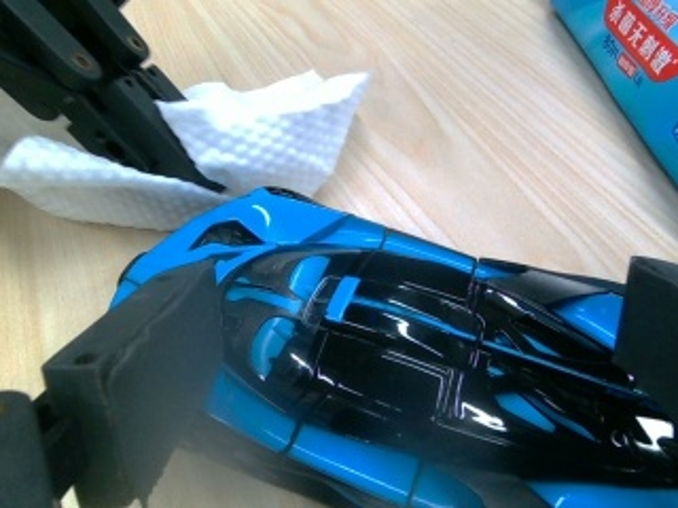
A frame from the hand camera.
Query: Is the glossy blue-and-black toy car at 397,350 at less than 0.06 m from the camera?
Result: no
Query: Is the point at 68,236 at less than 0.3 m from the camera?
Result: yes
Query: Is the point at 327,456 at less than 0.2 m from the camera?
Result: yes
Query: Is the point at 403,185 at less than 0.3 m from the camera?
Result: yes
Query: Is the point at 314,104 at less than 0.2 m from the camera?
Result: yes
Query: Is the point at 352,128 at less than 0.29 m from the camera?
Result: yes
